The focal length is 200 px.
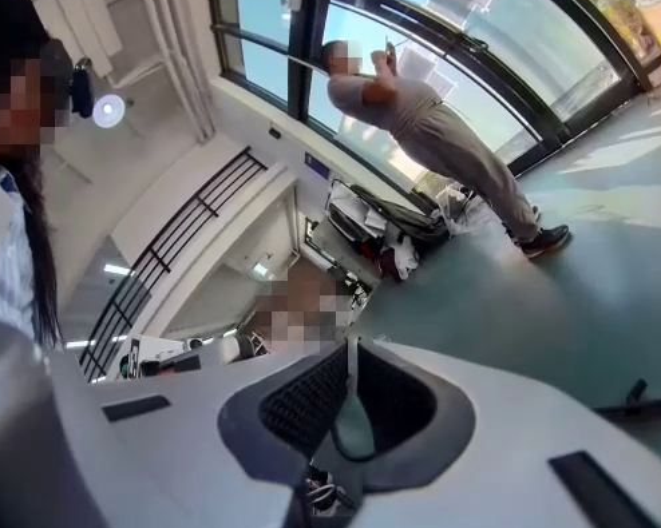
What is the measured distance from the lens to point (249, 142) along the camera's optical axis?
3263 millimetres

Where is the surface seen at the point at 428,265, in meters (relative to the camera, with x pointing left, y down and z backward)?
(-1.051, 0.030, -2.027)

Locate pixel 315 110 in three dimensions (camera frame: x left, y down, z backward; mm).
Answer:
(245, -2012, -2234)

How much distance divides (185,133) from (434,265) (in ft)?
15.789

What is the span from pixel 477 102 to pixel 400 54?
741mm

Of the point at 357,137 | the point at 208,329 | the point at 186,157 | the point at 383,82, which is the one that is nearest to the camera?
the point at 383,82

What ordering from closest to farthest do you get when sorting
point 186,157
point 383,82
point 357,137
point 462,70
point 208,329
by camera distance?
point 383,82, point 462,70, point 357,137, point 186,157, point 208,329

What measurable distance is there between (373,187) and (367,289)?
2.636m

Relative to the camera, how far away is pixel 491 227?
4.302ft

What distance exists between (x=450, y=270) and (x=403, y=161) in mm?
1370

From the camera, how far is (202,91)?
2.562 metres

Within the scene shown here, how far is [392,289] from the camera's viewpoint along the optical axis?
2.582 meters

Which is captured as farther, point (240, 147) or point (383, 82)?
point (240, 147)

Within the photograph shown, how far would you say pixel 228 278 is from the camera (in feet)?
15.400

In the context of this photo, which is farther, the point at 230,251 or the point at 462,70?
the point at 230,251

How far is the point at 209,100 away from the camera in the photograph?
280.3cm

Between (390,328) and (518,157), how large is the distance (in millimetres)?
1979

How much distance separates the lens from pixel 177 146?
10.140 ft

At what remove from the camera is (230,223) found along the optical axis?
3.011 m

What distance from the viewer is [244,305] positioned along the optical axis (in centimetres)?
653.7

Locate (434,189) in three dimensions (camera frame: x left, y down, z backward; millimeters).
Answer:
(-1246, -891, -2139)

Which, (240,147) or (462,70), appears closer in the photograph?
(462,70)

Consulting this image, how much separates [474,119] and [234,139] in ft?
13.598
